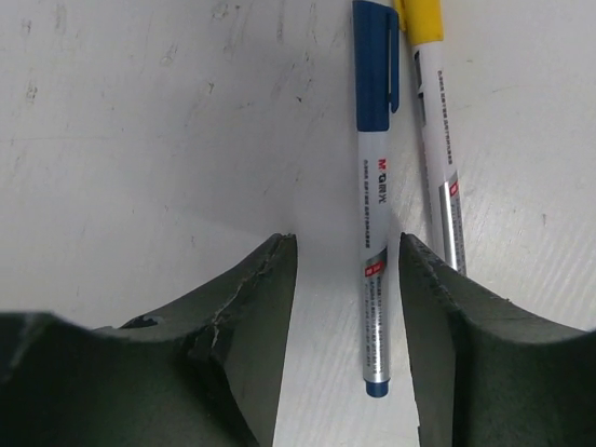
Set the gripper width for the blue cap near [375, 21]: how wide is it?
1.4 cm
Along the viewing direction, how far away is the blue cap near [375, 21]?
Somewhere near 13.1 cm.
